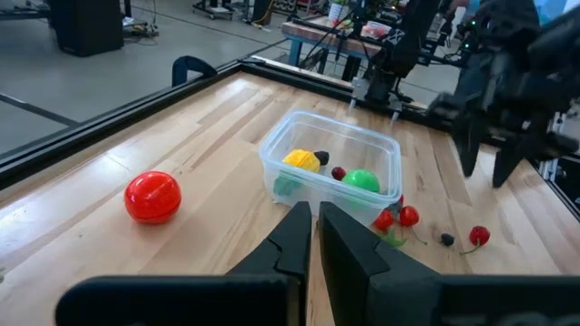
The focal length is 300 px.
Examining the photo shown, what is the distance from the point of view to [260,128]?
0.529 metres

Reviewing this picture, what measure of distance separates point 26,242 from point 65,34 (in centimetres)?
362.0

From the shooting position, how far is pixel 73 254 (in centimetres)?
26.1

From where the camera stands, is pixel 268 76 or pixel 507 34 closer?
pixel 507 34

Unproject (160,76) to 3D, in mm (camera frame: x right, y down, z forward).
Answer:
(-1292, -868, 2951)

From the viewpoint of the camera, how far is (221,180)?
1.269 ft

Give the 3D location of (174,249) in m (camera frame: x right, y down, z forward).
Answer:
(-0.112, 0.085, 0.286)

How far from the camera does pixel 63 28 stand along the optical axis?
2923 millimetres

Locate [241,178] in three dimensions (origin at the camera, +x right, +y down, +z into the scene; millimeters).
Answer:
(-65, 20, 400)

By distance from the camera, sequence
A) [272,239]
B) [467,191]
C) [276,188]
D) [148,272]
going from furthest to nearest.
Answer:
[467,191], [276,188], [148,272], [272,239]

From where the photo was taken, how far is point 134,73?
114.04 inches

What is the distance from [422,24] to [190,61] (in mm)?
499

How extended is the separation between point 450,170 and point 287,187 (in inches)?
14.09

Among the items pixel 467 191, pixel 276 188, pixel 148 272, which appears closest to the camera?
pixel 148 272

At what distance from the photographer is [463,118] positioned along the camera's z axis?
0.390 meters

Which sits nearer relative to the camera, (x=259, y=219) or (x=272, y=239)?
(x=272, y=239)

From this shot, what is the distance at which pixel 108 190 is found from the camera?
0.334 meters

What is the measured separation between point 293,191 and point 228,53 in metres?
3.891

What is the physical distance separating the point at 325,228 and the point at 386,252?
0.026 metres

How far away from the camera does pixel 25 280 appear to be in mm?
235

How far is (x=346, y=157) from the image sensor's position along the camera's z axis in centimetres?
45.9

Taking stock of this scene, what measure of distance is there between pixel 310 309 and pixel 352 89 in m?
0.632
